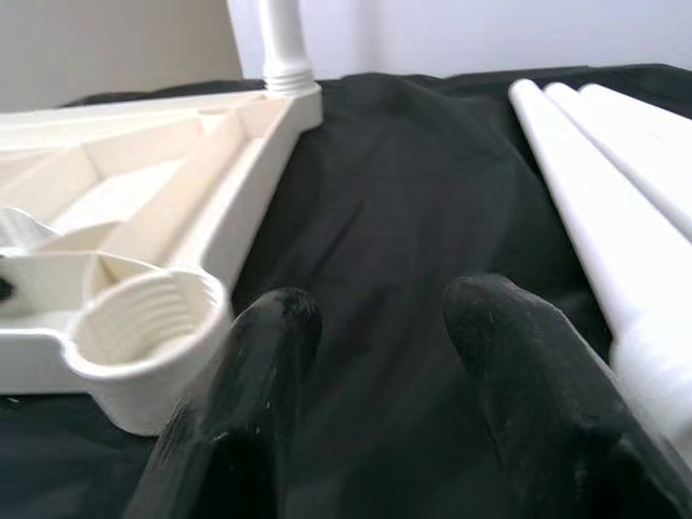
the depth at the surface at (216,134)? approximately 12.2 in
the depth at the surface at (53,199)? approximately 11.4 in
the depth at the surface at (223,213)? approximately 7.7 in
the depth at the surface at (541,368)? approximately 2.5 in
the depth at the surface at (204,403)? approximately 2.4 in
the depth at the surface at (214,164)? approximately 11.5 in
